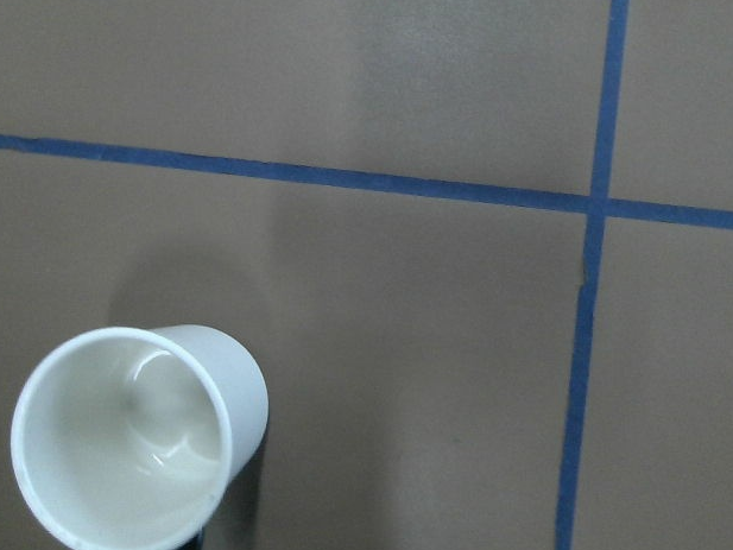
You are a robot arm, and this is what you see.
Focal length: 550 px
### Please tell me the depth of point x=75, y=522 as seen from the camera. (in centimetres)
23.6

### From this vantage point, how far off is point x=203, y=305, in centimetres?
31.7

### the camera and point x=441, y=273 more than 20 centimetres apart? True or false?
True.

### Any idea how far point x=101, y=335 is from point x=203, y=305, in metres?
0.086

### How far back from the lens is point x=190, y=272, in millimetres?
318

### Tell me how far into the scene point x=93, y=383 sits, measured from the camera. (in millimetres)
277

